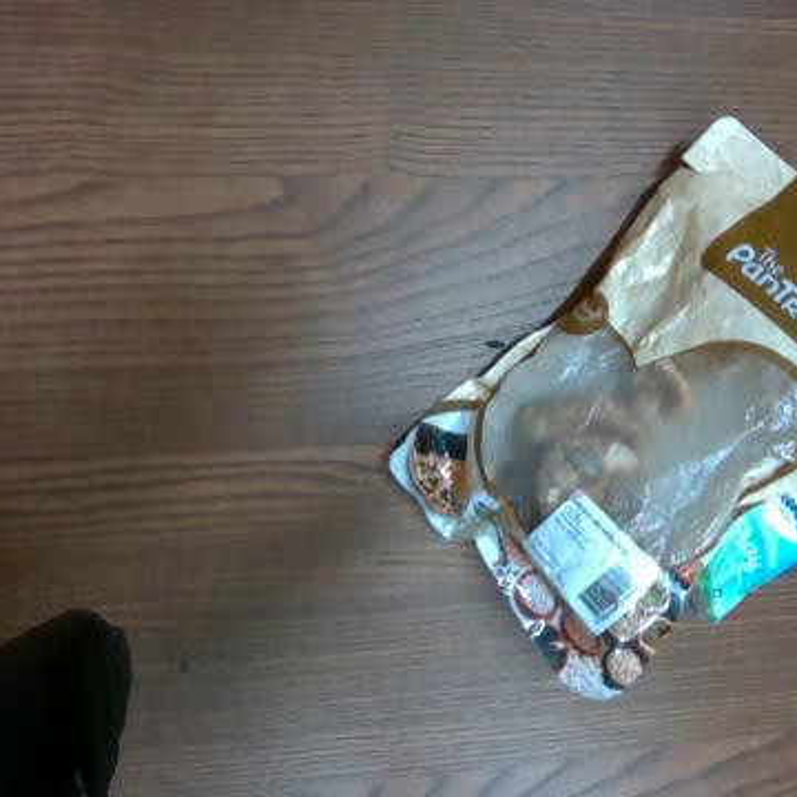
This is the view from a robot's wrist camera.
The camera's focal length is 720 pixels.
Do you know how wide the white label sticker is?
4.8 centimetres.
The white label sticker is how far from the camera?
29.3 centimetres.
